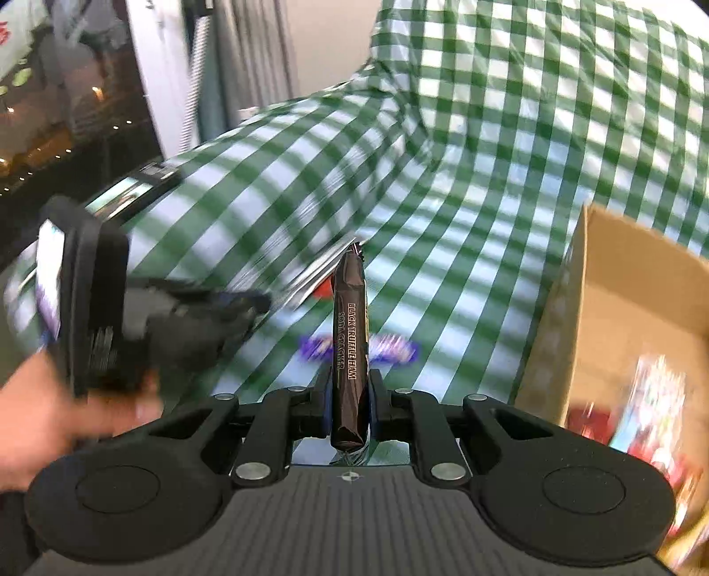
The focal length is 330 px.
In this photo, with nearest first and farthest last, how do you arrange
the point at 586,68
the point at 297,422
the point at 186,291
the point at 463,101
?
1. the point at 297,422
2. the point at 186,291
3. the point at 586,68
4. the point at 463,101

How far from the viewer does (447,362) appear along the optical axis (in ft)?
1.08

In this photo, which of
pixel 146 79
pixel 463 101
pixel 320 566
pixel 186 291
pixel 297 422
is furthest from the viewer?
pixel 146 79

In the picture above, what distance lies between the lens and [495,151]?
488mm

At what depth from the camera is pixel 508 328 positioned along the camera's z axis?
1.145 ft

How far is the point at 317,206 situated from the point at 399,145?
0.21 metres

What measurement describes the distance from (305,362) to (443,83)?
20.04 inches

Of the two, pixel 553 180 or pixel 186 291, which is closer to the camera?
pixel 186 291

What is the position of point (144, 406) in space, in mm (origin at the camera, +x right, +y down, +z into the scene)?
(-126, 66, 167)

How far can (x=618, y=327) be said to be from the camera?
29.7cm

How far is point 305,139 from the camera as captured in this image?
1.296 feet

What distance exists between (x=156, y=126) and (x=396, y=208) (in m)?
0.89

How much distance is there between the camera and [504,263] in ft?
1.37

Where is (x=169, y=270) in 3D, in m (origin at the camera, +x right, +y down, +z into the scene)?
(-0.166, -0.025, 0.272)

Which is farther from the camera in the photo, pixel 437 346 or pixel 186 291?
pixel 437 346

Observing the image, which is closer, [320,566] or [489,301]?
[320,566]

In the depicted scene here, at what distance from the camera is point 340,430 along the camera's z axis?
0.375 ft

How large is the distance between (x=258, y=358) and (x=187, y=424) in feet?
0.93

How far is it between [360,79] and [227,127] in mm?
418

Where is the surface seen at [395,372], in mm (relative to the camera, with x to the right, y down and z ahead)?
(45, 75, 324)

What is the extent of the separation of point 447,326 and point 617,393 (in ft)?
0.69

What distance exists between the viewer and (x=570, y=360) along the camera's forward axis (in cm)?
17.1

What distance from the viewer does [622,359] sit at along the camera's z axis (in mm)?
269
